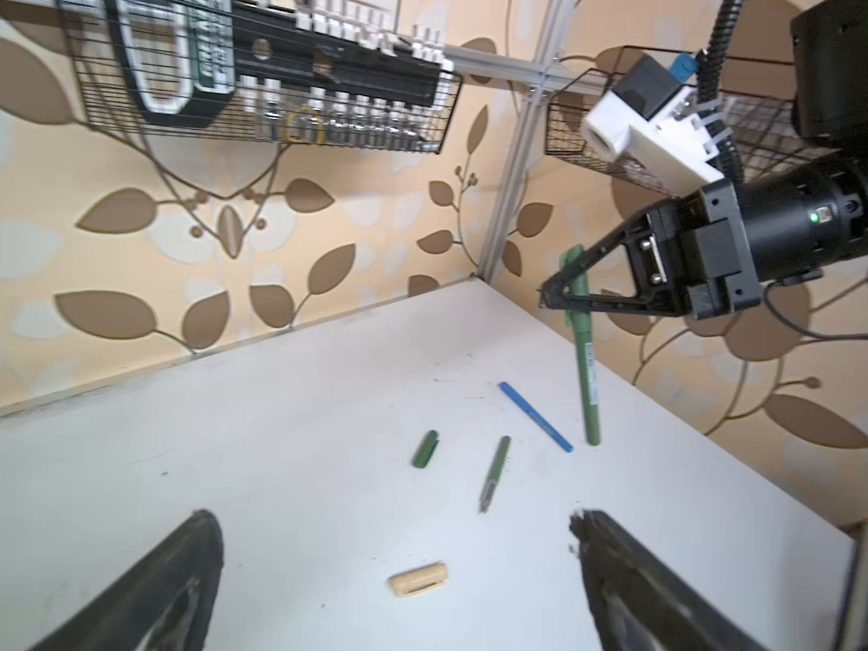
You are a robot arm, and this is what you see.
Tap the dark green pen cap at (422, 457) on its left side, camera view. Does the dark green pen cap at (422, 457) end up closer or farther, relative to the thin dark green plastic pen at (578, 319)?
Closer
To switch this shot from landscape to portrait, suppose you rotate it a quarter turn to the right, clockwise. Would the thin dark green plastic pen at (578, 319) then sit above or below the dark green pen cap at (422, 457)?
Below
Trimming the image from the top edge downward, which of the thin dark green plastic pen at (578, 319) or the dark green pen cap at (422, 457) stays visible longer?
The dark green pen cap
Suppose a depth sensor read the thin dark green plastic pen at (578, 319) as exactly as far away as the dark green pen cap at (422, 457), and the reading for the dark green pen cap at (422, 457) was accurate. Was the reading for the thin dark green plastic pen at (578, 319) too low or too high?
Too high
In a y-up frame laid over the photo, is the y component of the offset vector from the thin dark green plastic pen at (578, 319) toward the dark green pen cap at (422, 457) positive or negative?
Negative
